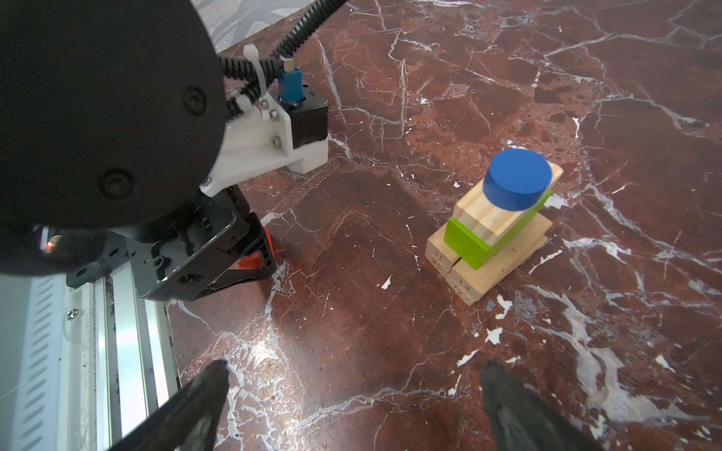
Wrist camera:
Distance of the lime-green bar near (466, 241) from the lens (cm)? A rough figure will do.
16 centimeters.
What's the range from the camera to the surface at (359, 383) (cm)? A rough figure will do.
18 centimeters.
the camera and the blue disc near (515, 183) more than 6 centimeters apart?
Yes.
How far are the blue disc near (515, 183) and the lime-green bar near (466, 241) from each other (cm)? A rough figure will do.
4 centimeters.
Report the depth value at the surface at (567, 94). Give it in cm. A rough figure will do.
27 centimeters.
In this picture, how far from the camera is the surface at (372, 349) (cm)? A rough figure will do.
19 centimeters.
